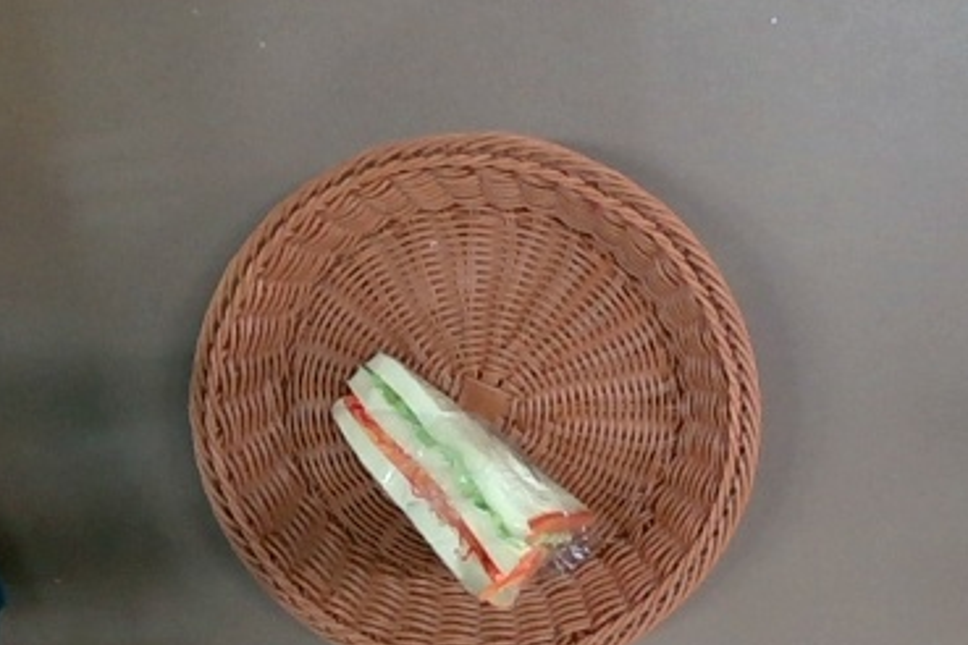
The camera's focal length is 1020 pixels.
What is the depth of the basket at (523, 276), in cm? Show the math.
Actual size ≈ 29.1 cm
Edge pixels: (192, 407), (759, 407)
Size in pixels = 759 − 192 = 567 px
Depth = focal length × actual size / size in pixels = 1020 × 29.1 / 567 = 52.3 cm
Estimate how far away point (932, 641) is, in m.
0.609
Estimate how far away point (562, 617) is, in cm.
56.9
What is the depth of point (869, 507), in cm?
59.0
